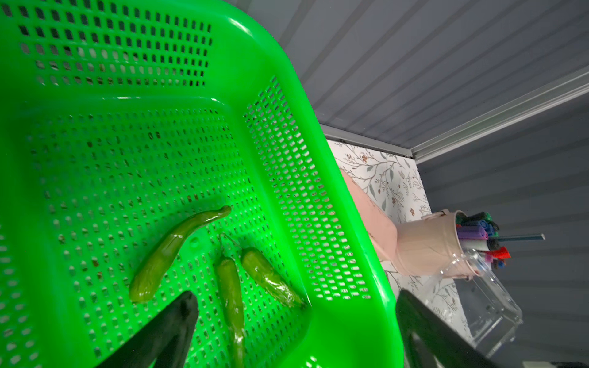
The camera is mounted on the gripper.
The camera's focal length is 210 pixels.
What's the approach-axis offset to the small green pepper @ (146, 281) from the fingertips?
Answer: Around 5.3 cm.
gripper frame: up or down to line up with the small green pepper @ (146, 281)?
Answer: Down.
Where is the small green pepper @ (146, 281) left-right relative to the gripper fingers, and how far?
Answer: 11.9 cm to the left.
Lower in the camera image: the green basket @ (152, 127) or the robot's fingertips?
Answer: The robot's fingertips.
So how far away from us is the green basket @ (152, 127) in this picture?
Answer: Around 21.5 cm.
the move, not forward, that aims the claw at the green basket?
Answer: 14.7 cm to the left, 4.0 cm up.
